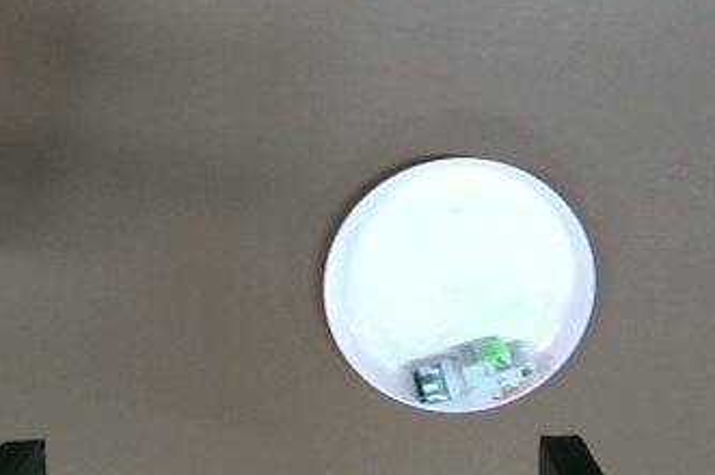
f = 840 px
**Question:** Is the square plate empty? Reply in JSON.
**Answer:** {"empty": false, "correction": "The plate is round, not square."}

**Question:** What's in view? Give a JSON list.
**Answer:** ["plate", "small partly clear item with green patches", "brownish surface", "dark gripper tips"]

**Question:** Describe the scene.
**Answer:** A bright white plate sits on a plain brownish surface. Near its lower edge lies something small, partly clear and white with green patches. Dark gripper tips show at the bottom corners of the view.

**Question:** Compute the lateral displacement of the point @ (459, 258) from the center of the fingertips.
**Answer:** right 9.2 cm

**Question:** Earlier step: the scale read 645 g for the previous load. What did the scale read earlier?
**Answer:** 645 g

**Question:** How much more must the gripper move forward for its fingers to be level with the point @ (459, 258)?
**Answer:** around 41.5 cm

